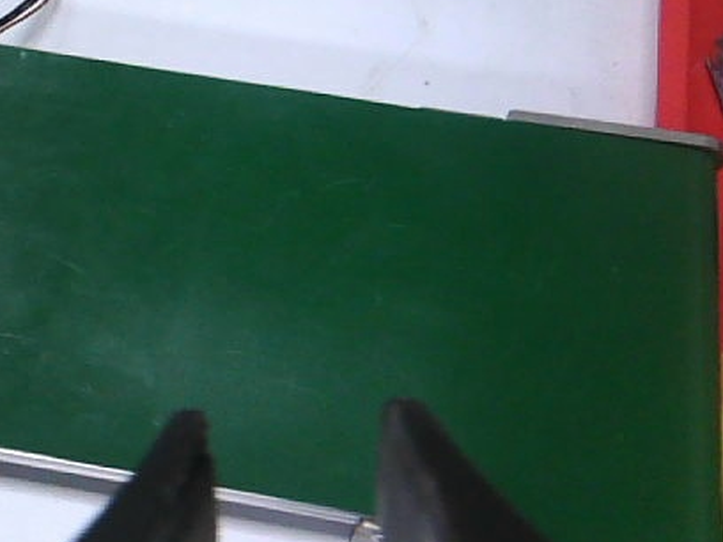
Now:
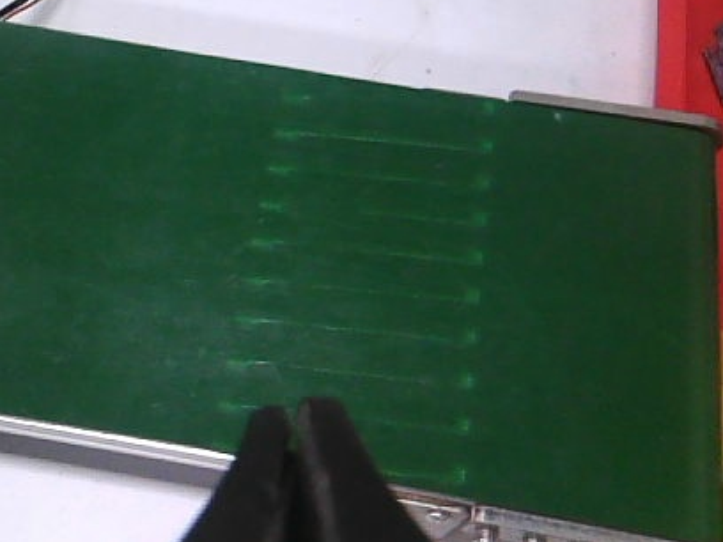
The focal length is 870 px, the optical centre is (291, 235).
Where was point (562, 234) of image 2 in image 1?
[561, 259]
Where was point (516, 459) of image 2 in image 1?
[514, 491]
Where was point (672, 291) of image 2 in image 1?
[673, 317]
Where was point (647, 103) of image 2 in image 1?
[649, 118]
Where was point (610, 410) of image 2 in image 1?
[609, 439]
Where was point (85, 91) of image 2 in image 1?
[79, 113]
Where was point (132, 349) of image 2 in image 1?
[126, 380]
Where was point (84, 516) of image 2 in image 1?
hidden
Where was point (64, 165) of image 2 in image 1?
[58, 190]
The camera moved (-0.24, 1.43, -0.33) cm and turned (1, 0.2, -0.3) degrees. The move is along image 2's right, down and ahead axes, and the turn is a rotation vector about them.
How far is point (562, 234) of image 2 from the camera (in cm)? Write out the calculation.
Match in image 1: (561, 259)
Lens distortion: small
With the camera's turn undone = (561, 259) rotated by (-1, -0.2, 0.3) degrees = (558, 276)
Parallax in y = 276 − 234 = 42 px
Pixels from centre = 276 − 235 = 41 px
Depth = (focal length × move down − pixels from centre × move ahead) / parallax = (870 × 1.43 − 41 × (-0.33)) / 42 = (1244.1 − (-13.53)) / 42 = 1257.63 / 42 = 29.9 cm
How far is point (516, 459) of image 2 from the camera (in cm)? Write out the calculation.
Match in image 1: (514, 491)
Lens distortion: small
With the camera's turn undone = (514, 491) rotated by (-1, -0.2, 0.3) degrees = (511, 509)
Parallax in y = 509 − 459 = 50 px
Pixels from centre = 509 − 235 = 274 px
Depth = (focal length × move down − pixels from centre × move ahead) / parallax = (870 × 1.43 − 274 × (-0.33)) / 50 = (1244.1 − (-90.42)) / 50 = 1334.52 / 50 = 26.7 cm
